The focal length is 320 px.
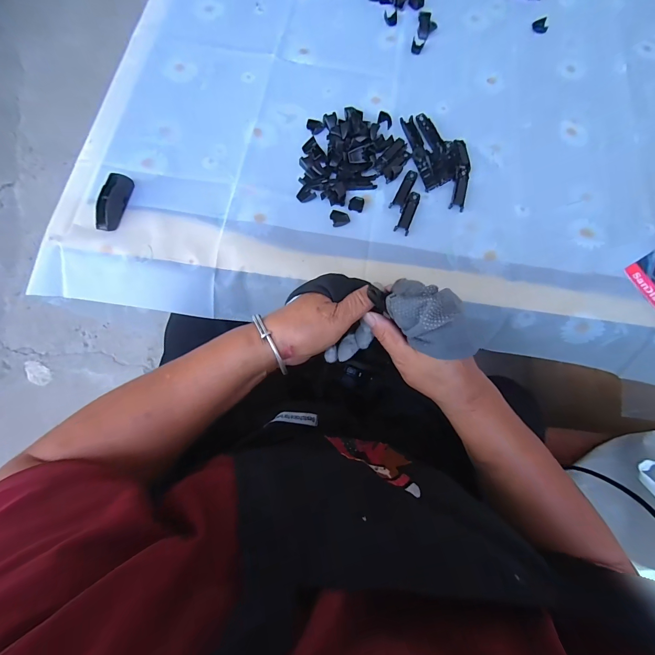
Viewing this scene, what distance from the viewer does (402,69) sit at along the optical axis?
48.6cm

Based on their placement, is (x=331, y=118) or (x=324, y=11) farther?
(x=324, y=11)

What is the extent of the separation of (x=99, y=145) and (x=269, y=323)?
0.379m

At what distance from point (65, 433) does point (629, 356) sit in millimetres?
599

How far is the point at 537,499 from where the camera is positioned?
0.276 m

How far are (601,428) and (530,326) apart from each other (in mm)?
476

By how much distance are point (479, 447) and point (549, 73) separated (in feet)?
1.933

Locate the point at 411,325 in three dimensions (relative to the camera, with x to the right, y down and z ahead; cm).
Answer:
(6.9, -0.2, 26.6)

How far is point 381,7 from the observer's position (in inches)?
20.45

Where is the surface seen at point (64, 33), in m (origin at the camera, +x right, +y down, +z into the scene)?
(-0.850, -0.950, 1.046)

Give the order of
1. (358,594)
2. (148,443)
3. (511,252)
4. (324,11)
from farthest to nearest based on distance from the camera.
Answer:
(324,11), (511,252), (148,443), (358,594)

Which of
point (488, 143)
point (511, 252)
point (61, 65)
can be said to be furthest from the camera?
point (61, 65)

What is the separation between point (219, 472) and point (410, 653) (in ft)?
0.472

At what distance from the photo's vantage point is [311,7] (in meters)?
0.515

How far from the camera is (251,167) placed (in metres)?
0.425

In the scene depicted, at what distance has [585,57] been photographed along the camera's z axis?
51.4cm

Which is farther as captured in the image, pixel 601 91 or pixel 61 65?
pixel 61 65

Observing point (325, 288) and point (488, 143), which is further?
point (488, 143)

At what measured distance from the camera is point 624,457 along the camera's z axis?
0.424 m

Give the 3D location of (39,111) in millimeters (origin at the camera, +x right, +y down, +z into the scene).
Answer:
(-862, -647, 968)

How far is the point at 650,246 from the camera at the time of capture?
41.3cm

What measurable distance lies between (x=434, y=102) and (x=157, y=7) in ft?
1.481

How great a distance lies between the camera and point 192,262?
1.268ft
